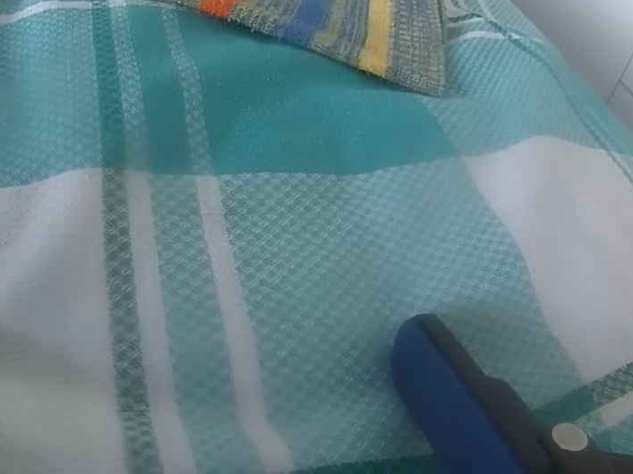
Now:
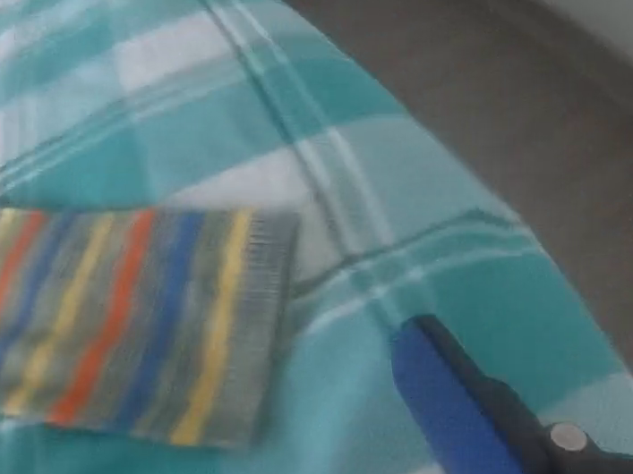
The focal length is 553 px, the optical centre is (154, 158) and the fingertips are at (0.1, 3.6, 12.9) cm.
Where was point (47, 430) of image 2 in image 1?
[185, 17]
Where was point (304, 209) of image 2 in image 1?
out of view
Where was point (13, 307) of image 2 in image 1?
out of view
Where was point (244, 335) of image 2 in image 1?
[411, 17]
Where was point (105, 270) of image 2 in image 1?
out of view
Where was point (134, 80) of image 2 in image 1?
out of view
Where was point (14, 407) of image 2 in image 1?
out of view
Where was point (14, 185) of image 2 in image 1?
out of view
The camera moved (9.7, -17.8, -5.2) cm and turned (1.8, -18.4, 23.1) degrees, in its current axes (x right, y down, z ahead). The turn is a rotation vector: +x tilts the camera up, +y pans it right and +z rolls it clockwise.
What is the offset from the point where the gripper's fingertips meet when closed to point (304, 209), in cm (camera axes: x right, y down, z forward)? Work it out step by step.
In image 1: out of view, so can't triangulate
Depth by eye ~ 25.3 cm
Right of the camera ~ 7.1 cm
Down from the camera ~ 2.4 cm
From the fingertips = (right, down, depth) - fingertips = (7.1, 2.4, 25.3) - (0.1, 3.6, 12.9) = (7.0, -1.2, 12.4) cm
Between the fingers? no
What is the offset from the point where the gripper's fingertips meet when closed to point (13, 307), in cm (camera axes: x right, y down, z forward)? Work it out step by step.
In image 1: out of view, so can't triangulate
Depth by eye ~ 28.9 cm
Right of the camera ~ -7.7 cm
Down from the camera ~ 8.2 cm
From the fingertips = (right, down, depth) - fingertips = (-7.7, 8.2, 28.9) - (0.1, 3.6, 12.9) = (-7.8, 4.6, 16.0) cm
Between the fingers? no
